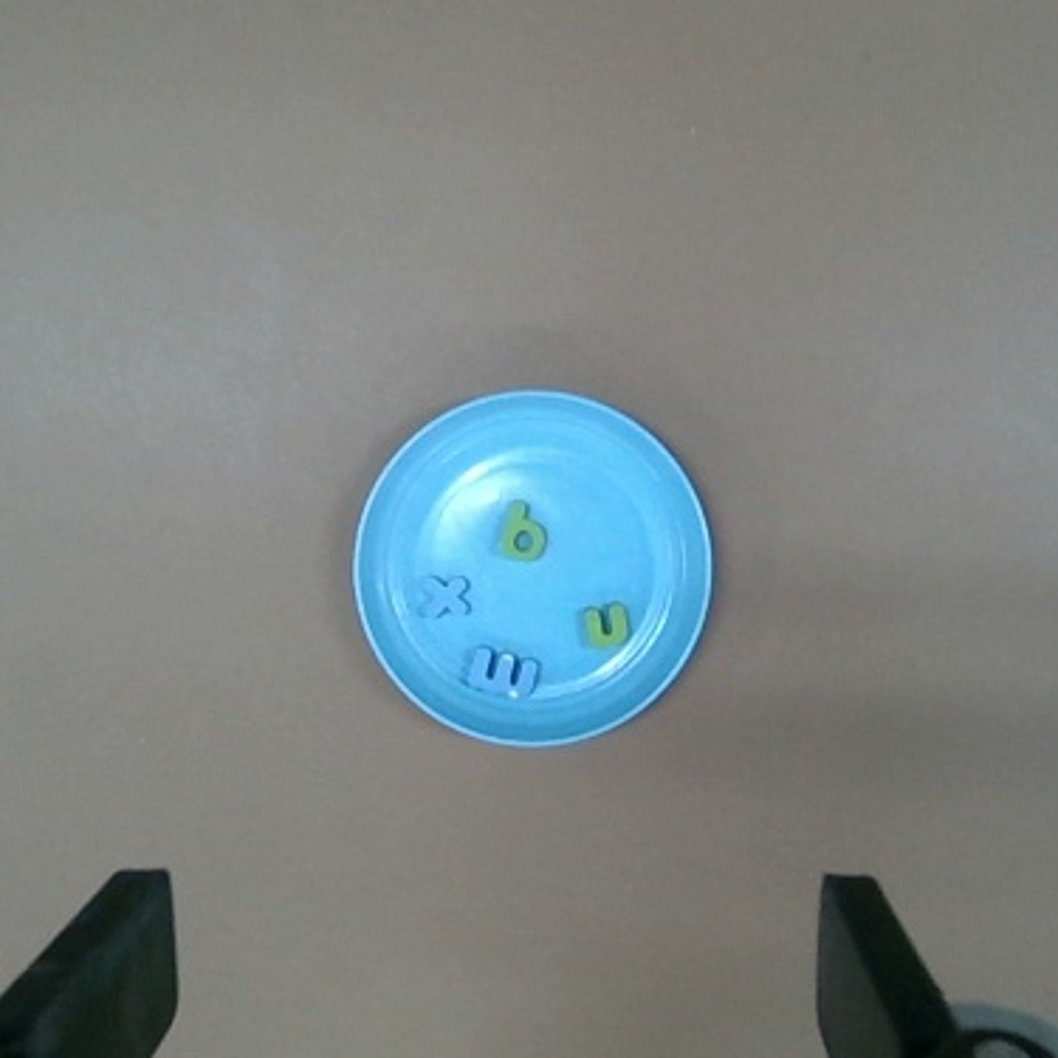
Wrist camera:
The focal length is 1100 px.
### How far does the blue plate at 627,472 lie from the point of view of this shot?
Approximately 24.6 inches

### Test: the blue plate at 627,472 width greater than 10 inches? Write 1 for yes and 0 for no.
0

